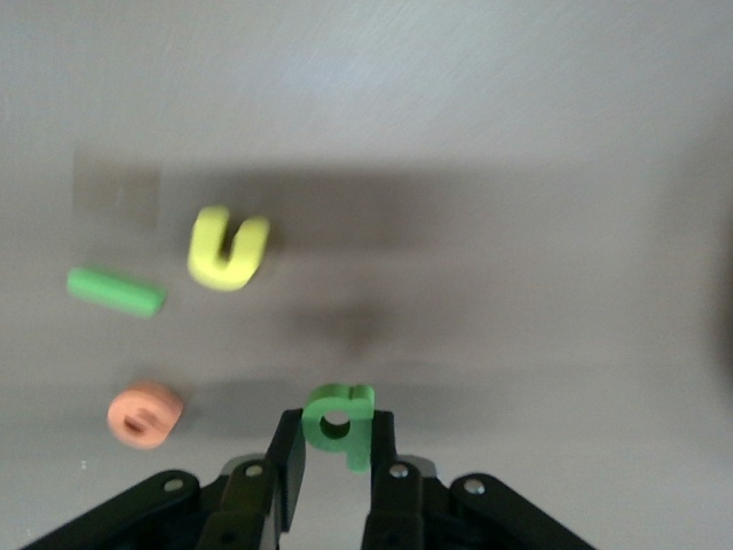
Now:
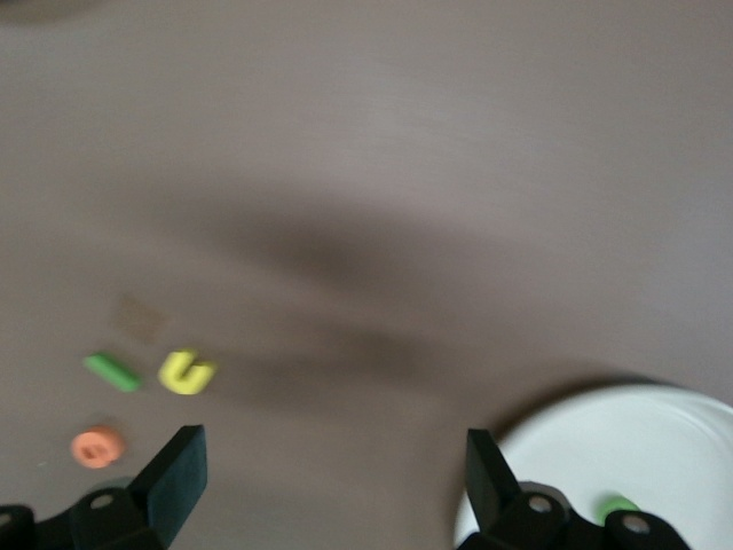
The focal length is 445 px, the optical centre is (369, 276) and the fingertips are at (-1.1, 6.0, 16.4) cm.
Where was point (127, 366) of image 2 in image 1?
[134, 275]
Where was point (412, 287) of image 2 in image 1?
out of view
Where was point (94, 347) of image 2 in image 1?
[74, 259]
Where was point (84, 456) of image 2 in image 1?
[131, 434]
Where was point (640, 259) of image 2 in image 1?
out of view
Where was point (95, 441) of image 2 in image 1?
[137, 407]
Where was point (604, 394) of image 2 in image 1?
out of view
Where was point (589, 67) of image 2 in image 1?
out of view
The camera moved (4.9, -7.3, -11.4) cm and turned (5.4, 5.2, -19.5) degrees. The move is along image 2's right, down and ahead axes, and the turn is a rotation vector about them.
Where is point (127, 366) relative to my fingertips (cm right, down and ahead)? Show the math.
In image 1: (134, 275)
Lens distortion: small
Without the rotation = (134, 275) rotated by (-5.4, -5.2, 19.5) degrees = (89, 228)
Parallax in y = 228 - 366 = -138 px
Pixels from centre = 228 - 276 = -48 px
Depth = (focal length · move down - pixels from centre · move ahead) / parallax = (445 · (-7.3) - (-48) · (-11.4)) / (-138) = (-3248.5 - 547.2) / (-138) = -3795.7 / (-138) = 27.5 cm
Right of the camera = (x - centre x) · depth / focal length = (127 - 369) · 27.5 / 445 = -15.0 cm
Down from the camera = (y - centre y) · depth / focal length = (366 - 276) · 27.5 / 445 = 5.6 cm
From the fingertips = (right, down, depth) - fingertips = (-15.0, 5.6, 27.5) - (-1.1, 6.0, 16.4) = (-13.9, -0.4, 11.1) cm
Between the fingers? no
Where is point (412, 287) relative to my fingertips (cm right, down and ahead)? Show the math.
In image 1: out of view, so can't triangulate
Depth ≈ 25.7 cm
Right of the camera = (x - centre x) · depth / focal length = (412 - 369) · 25.7 / 445 = 2.5 cm
Down from the camera = (y - centre y) · depth / focal length = (287 - 276) · 25.7 / 445 = 0.6 cm
From the fingertips = (right, down, depth) - fingertips = (2.5, 0.6, 25.7) - (-1.1, 6.0, 16.4) = (3.6, -5.4, 9.3) cm
Between the fingers? no
